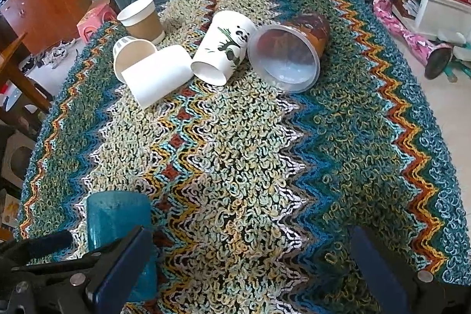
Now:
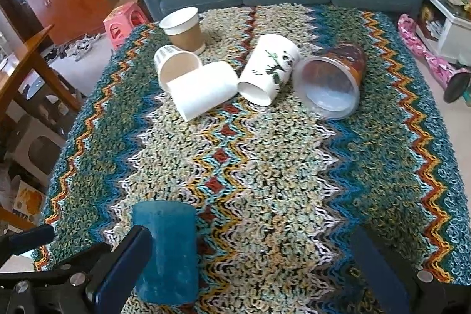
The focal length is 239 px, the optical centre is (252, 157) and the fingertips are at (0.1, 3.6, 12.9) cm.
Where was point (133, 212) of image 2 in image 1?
[87, 207]
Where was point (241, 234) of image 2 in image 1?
[200, 222]
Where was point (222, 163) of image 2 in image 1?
[177, 149]
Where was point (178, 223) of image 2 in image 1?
[135, 215]
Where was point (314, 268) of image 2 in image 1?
[281, 256]
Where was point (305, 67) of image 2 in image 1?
[260, 39]
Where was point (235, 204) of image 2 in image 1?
[192, 190]
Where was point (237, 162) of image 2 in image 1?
[193, 145]
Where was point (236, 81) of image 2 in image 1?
[189, 63]
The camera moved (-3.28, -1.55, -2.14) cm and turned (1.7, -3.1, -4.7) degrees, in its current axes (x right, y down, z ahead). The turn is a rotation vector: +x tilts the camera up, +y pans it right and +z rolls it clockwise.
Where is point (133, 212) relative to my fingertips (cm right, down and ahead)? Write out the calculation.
In image 1: (87, 207)
Lens distortion: too large to triangulate
Depth by eye ≈ 21.1 cm
Right of the camera ≈ -11.8 cm
Down from the camera ≈ 5.5 cm
From the fingertips = (right, down, depth) - fingertips = (-11.8, 5.5, 21.1) - (0.1, 3.6, 12.9) = (-11.9, 1.9, 8.2) cm
Between the fingers? no
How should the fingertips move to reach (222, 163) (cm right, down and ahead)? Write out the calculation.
In image 1: (177, 149)
Lens distortion: too large to triangulate
Depth by eye ≈ 28.7 cm
Right of the camera = (x - centre x) · depth / focal length = (222 - 252) · 28.7 / 239 = -3.6 cm
Down from the camera = (y - centre y) · depth / focal length = (163 - 157) · 28.7 / 239 = 0.7 cm
From the fingertips = (right, down, depth) - fingertips = (-3.6, 0.7, 28.7) - (0.1, 3.6, 12.9) = (-3.7, -2.9, 15.8) cm
Between the fingers? no
